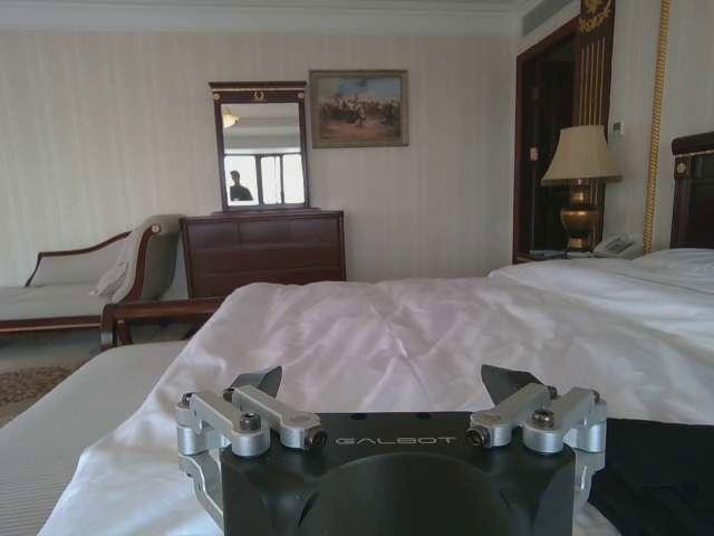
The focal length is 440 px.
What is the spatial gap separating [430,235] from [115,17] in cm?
296.0

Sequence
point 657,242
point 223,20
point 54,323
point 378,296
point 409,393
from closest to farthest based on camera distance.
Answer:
point 409,393
point 378,296
point 657,242
point 54,323
point 223,20

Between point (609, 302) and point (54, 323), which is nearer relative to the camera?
point (609, 302)

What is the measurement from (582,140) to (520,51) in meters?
1.59

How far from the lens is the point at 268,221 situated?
10.399 feet

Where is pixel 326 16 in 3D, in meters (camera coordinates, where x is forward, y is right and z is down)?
(3.461, -0.260, -2.041)

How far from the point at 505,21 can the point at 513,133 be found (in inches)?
36.07

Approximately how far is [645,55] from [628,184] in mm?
685

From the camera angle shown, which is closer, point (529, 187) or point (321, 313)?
point (321, 313)

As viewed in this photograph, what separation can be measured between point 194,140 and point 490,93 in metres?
2.48

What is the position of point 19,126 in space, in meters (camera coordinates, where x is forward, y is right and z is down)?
(3.274, -2.548, -1.105)

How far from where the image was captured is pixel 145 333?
10.290 feet

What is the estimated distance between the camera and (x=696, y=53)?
2.06 meters

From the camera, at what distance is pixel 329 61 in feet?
11.55

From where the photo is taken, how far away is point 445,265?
3.92 m

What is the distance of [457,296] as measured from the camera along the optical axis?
1442mm

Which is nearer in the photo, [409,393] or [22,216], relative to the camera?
[409,393]

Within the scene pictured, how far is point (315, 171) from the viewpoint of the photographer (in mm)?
3638

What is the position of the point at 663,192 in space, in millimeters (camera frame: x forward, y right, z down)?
(2280, 1588, -425)

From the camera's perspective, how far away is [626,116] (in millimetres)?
2509

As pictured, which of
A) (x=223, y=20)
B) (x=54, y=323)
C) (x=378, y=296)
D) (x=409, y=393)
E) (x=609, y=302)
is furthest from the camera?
(x=223, y=20)

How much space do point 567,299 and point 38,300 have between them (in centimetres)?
311.3

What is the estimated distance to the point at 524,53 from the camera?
3517 mm
